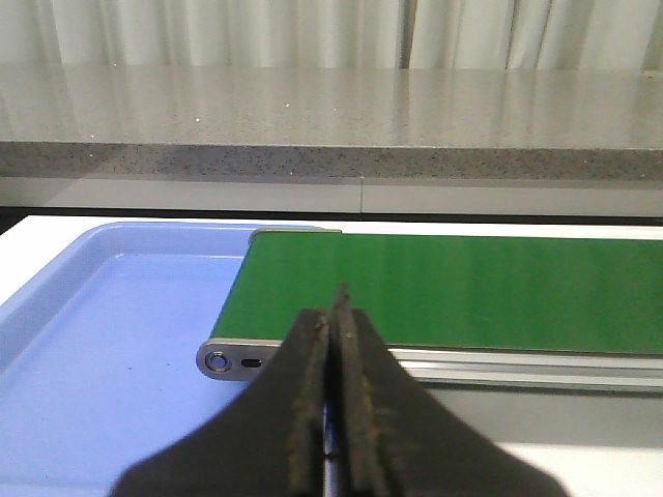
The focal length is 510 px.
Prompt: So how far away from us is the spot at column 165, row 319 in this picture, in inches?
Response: 17.0 in.

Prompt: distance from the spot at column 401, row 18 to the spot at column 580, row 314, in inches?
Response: 36.1 in.

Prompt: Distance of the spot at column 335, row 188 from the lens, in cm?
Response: 61.8 cm.

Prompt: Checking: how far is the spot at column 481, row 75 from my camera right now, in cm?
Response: 104.7 cm.

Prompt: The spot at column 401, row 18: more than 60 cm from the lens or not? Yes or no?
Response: Yes.

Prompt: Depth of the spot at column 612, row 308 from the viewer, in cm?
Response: 33.6 cm.

